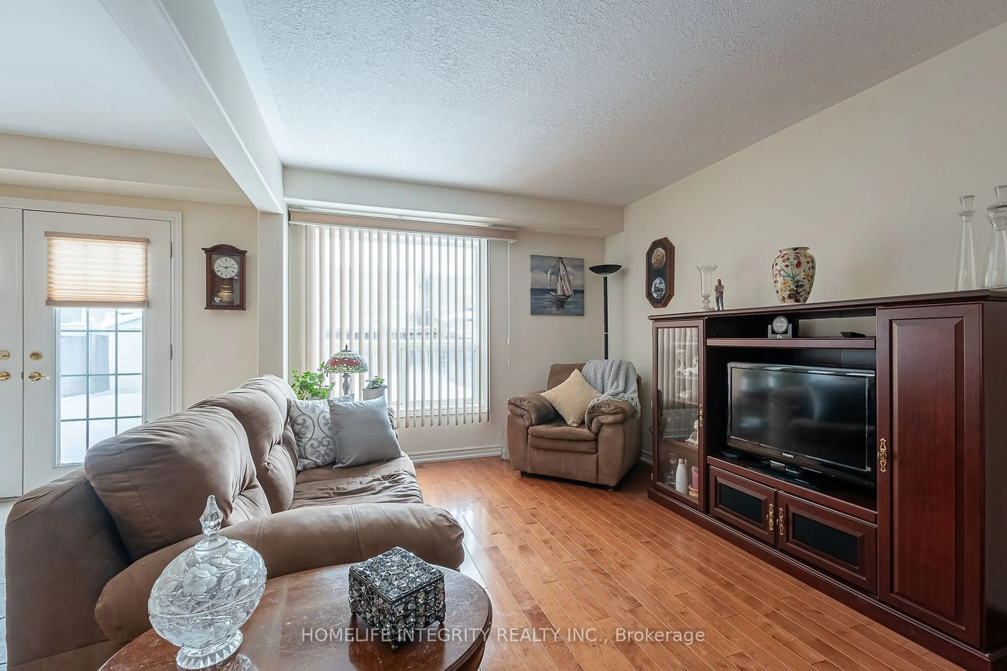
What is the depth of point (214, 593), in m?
0.854
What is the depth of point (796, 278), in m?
2.504
